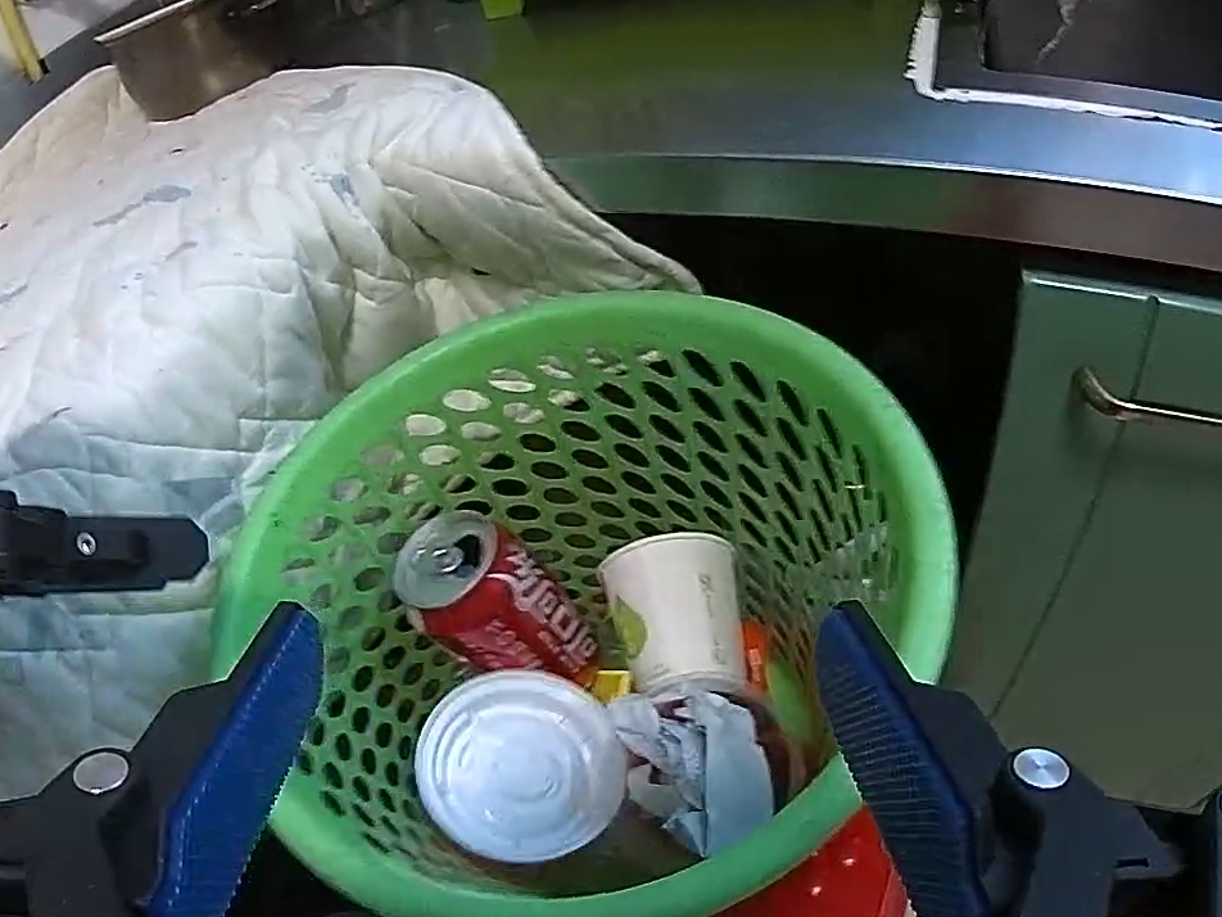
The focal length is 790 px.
width of the can at (x=469, y=579)?
a) 0.057m
b) 0.103m
Answer: a)
What's the range from the camera to the green perforated bin at (x=597, y=423)?
a) 0.389m
b) 0.195m
Answer: a)
From the camera, how far is the can at (x=469, y=579)?
a) 1.159m
b) 0.341m
c) 0.629m
d) 2.135m
Answer: b)
